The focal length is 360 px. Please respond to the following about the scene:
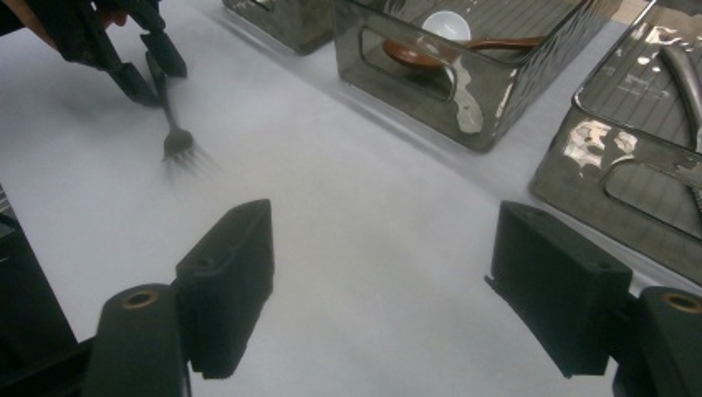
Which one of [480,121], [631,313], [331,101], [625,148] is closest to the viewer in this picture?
[631,313]

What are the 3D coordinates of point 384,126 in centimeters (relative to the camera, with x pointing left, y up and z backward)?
(-2.7, 5.7, -28.6)

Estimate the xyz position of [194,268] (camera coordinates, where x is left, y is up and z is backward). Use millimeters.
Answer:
(29, -13, -67)

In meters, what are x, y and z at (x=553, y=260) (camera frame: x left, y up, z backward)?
(-0.043, -0.013, -0.076)

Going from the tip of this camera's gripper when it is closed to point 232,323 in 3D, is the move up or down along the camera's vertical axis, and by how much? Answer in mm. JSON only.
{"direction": "down", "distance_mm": 18}

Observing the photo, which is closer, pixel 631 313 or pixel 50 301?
pixel 631 313

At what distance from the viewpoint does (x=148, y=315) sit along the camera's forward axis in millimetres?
60

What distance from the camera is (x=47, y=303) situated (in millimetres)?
253

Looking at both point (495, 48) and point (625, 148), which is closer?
point (625, 148)

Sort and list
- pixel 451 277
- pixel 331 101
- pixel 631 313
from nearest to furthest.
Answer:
1. pixel 631 313
2. pixel 451 277
3. pixel 331 101

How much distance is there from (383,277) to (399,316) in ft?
0.08

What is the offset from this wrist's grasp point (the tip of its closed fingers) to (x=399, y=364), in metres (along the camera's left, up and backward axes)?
(-0.017, -0.080, -0.075)

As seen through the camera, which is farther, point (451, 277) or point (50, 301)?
point (50, 301)

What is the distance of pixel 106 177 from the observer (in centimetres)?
27.3

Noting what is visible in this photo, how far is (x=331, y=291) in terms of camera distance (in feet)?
0.70

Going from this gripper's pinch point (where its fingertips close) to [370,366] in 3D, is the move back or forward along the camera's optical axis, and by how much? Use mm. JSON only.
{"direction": "forward", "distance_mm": 76}

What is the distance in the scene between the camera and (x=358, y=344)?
19.5 cm

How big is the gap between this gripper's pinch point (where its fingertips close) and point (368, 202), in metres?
0.13

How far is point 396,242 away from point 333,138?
10.2 centimetres

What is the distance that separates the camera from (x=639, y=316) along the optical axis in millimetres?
63

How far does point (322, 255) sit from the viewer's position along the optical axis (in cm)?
22.6

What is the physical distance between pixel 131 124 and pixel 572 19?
34.2 cm

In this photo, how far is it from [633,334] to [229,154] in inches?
10.47

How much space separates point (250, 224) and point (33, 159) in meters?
0.31

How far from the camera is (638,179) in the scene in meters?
0.23

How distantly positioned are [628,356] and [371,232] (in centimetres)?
17.3

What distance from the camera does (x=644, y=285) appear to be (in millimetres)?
203
